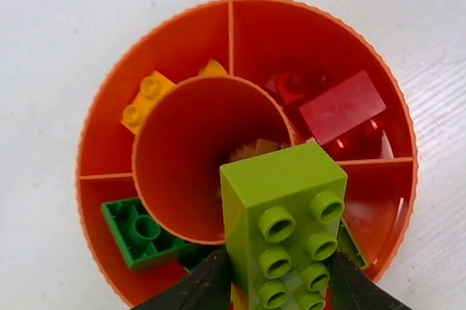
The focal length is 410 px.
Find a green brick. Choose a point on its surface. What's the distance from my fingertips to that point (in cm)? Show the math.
Where the fingertips would meet: pixel (278, 260), depth ≈ 14.9 cm
Green brick: pixel (284, 194), depth ≈ 10.7 cm
Forward = object depth − fingertip depth = 10.7 − 14.9 = -4.2 cm
Right of the fingertips ≈ 0.3 cm
Down from the fingertips ≈ -2.2 cm
Straight-line distance = √(forward² + right² + down²) = √((-4.2)² + 0.3² + (-2.2)²) = 4.8 cm
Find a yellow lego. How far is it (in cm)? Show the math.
Pixel: (155, 85)
Edges: (124, 126), (163, 76)
Apparent size = √((163 − 124)² + (126 − 76)²) = 63 px
Actual size ≈ 3.1 cm
Distance = focal length × actual size / apparent size = 410 × 3.1 / 63 = 20.2 cm
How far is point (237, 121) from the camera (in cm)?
18.6
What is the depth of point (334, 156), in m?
0.172
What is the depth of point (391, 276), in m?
0.250
